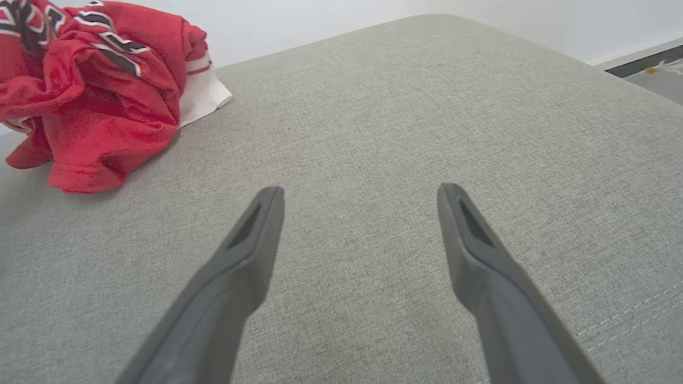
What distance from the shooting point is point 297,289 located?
20.9 cm

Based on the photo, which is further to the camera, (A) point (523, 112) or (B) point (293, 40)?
(B) point (293, 40)

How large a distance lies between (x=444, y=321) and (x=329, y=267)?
0.226ft

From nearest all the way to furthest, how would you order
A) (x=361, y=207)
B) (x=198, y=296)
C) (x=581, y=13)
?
1. (x=198, y=296)
2. (x=361, y=207)
3. (x=581, y=13)

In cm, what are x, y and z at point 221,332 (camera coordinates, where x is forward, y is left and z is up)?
(7.3, 2.2, -2.6)

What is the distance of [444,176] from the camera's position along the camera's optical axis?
0.25m

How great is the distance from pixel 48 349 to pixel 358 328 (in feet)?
0.55

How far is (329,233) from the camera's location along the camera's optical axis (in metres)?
0.23

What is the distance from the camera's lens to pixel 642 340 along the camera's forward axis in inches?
6.58

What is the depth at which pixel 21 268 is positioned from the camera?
0.26m

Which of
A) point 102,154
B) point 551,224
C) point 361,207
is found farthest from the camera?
point 102,154

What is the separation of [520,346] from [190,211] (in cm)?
24.3

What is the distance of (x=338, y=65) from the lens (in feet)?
1.36

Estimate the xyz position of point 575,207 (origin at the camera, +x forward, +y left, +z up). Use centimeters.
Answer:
(21.2, -13.8, -0.9)

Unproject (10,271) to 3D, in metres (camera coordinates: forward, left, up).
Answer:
(0.255, 0.213, -0.051)

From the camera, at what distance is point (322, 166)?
275 mm

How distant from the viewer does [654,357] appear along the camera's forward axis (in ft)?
0.54

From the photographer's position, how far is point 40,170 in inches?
13.69

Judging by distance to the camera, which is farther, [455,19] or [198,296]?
[455,19]

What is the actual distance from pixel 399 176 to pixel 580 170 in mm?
117

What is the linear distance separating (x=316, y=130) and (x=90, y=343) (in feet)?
0.66
